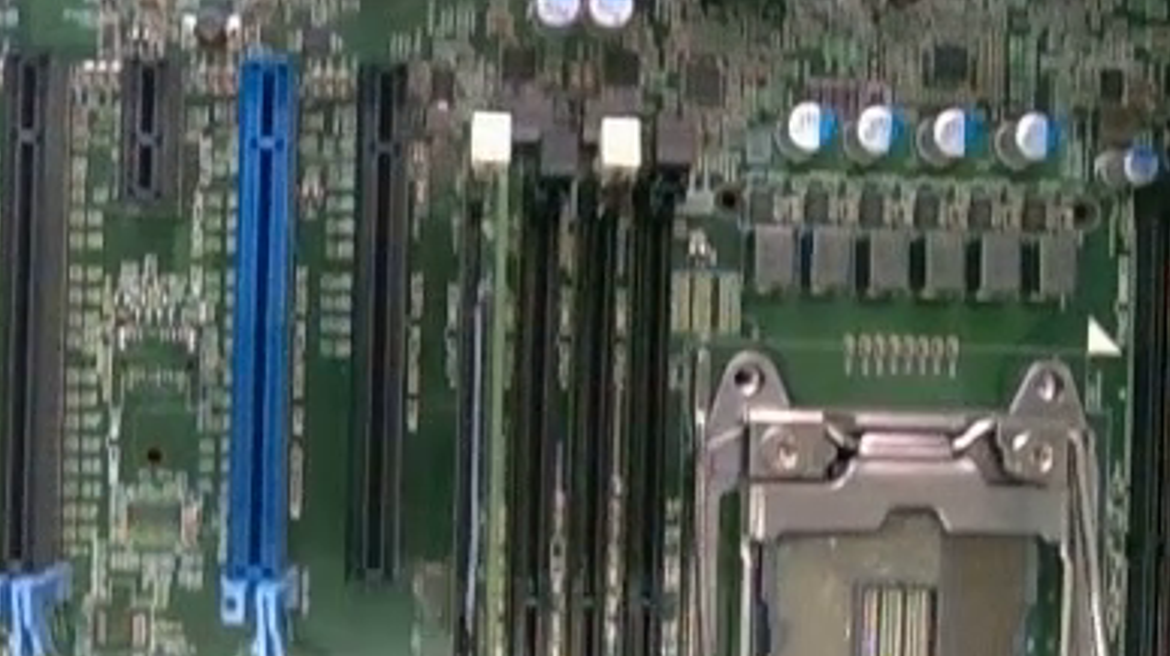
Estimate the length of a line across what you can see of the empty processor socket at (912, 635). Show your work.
Actual size: about 7.7 cm
Edges: (684, 630), (1089, 639)
Size in pixels = sqrt((1089 - 684)^2 + (639 - 630)^2) = 405 px
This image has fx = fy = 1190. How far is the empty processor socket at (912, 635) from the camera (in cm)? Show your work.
Depth = focal length * actual size / size in pixels = 1190 * 7.7 / 405 = 22.6 cm
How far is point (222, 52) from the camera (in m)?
0.22
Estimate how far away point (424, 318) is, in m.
0.22
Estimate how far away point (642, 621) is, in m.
0.22
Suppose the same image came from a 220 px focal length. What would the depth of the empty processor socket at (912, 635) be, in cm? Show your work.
Depth = focal length * actual size / size in pixels = 220 * 7.7 / 405 = 4.2 cm
